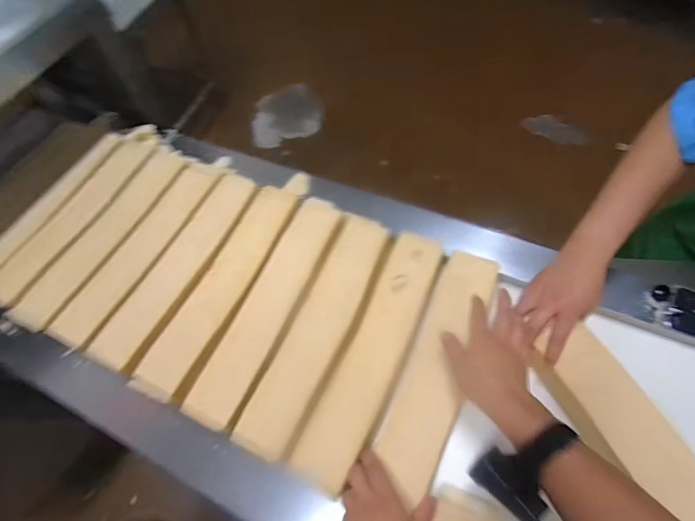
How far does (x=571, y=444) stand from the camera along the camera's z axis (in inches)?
13.89

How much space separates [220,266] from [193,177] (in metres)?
0.223

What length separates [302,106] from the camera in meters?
2.149

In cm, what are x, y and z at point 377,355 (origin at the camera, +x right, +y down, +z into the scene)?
(4.5, 13.6, 56.9)

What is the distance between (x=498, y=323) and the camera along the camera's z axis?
0.470m

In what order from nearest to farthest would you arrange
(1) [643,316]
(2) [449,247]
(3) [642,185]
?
(3) [642,185], (1) [643,316], (2) [449,247]

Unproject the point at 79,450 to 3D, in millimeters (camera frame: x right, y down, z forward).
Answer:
(-825, 589, 1300)

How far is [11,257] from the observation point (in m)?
0.757

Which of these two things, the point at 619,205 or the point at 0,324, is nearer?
the point at 619,205

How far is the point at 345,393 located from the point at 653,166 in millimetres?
482

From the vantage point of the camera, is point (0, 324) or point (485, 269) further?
point (0, 324)

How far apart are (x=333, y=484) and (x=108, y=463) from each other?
1.259 meters

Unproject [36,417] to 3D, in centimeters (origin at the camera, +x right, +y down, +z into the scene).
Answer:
(-83.6, 42.4, 114.6)

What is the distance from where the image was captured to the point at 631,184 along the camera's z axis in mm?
470

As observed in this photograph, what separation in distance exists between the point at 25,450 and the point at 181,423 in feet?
2.818

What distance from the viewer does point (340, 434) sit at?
0.531 metres

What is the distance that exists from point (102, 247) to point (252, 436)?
43.7 centimetres

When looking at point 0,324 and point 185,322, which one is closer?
point 185,322

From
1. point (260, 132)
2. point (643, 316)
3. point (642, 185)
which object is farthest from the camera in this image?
point (260, 132)

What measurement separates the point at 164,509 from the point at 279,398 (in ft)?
3.717

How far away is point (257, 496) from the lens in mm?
577

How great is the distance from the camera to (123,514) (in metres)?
1.368

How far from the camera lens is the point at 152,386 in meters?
0.583
